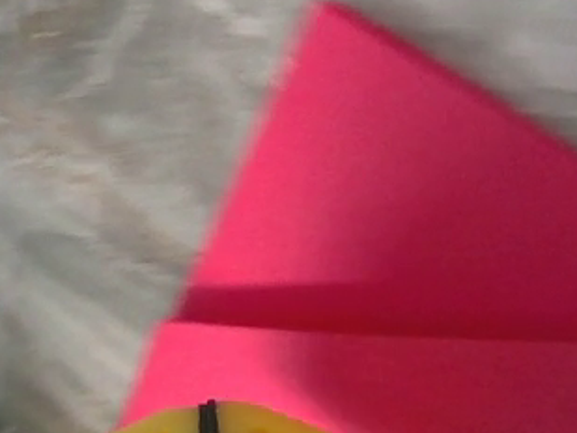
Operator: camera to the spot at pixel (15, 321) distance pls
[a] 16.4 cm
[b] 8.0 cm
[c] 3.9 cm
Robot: a
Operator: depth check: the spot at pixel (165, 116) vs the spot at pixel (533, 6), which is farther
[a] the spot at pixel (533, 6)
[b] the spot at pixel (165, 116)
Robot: b
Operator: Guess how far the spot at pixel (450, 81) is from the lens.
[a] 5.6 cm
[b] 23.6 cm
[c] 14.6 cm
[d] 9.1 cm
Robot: d
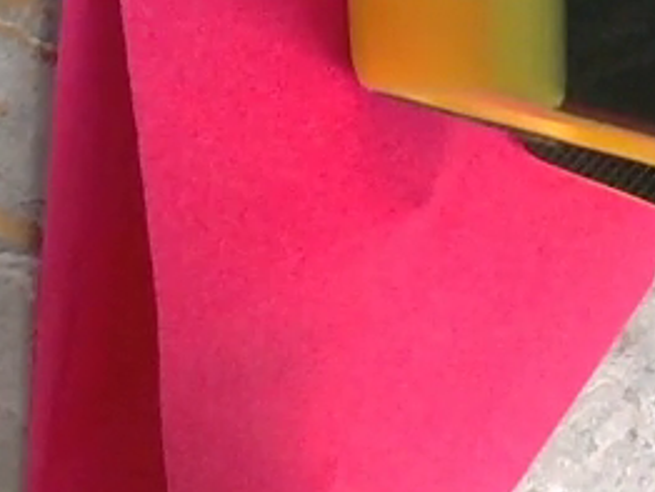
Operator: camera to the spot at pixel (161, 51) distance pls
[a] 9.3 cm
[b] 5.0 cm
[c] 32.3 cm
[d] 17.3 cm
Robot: a
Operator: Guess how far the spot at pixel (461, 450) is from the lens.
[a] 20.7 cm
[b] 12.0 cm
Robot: b
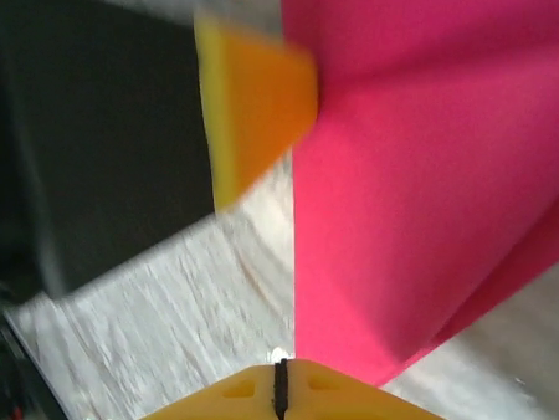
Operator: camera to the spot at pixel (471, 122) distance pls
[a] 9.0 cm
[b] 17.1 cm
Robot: a
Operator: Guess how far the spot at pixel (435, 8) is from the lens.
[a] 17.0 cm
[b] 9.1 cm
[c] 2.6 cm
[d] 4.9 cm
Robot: b
